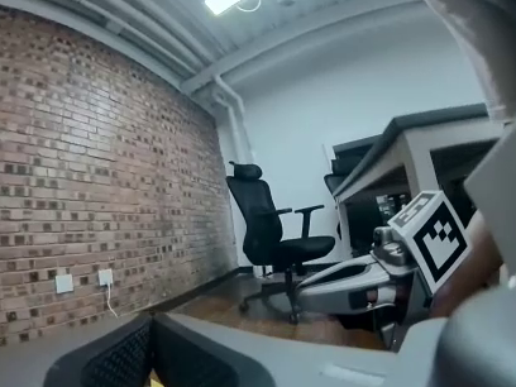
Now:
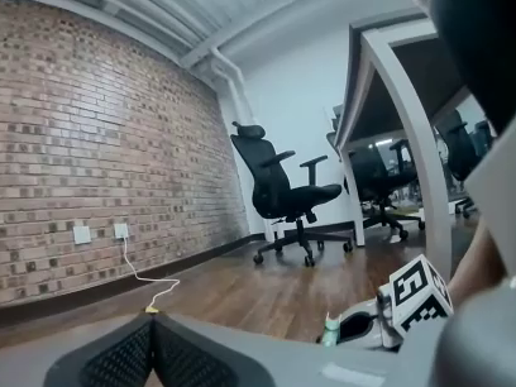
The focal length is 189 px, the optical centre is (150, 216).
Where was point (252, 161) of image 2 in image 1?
[246, 204]
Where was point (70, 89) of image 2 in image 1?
[60, 120]
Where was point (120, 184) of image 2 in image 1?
[108, 226]
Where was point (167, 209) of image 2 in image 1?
[155, 249]
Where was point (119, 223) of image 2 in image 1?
[104, 269]
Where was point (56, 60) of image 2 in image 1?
[47, 85]
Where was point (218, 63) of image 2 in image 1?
[219, 91]
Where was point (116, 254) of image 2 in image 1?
[100, 301]
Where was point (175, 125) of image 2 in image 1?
[170, 158]
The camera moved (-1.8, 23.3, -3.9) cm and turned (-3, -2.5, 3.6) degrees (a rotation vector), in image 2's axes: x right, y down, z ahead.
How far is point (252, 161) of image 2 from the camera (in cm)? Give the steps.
In image 1: (246, 204)
Lens distortion: too large to triangulate
Depth ≈ 133.8 cm
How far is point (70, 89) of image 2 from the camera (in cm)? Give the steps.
In image 1: (60, 120)
Lens distortion: too large to triangulate
Depth ≈ 107.3 cm
